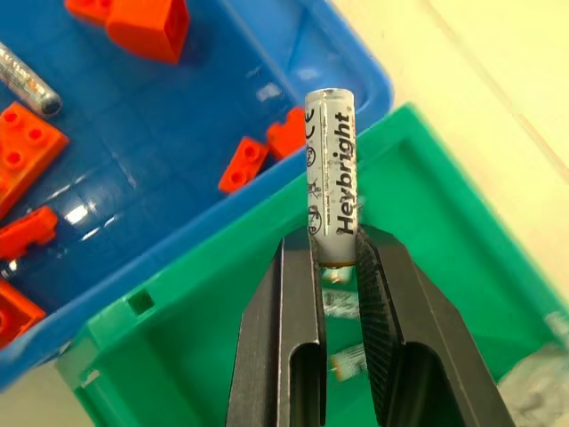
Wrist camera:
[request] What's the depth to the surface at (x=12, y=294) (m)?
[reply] Approximately 0.164 m.
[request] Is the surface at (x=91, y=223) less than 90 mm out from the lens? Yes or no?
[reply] No
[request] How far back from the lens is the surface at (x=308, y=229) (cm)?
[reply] 9.3 cm.
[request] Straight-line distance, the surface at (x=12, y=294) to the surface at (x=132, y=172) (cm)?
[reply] Just about 8.0 cm.
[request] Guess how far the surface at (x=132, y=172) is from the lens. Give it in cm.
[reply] 18.8 cm or so.
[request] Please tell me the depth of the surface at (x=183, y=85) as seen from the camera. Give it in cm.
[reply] Looks like 19.6 cm.
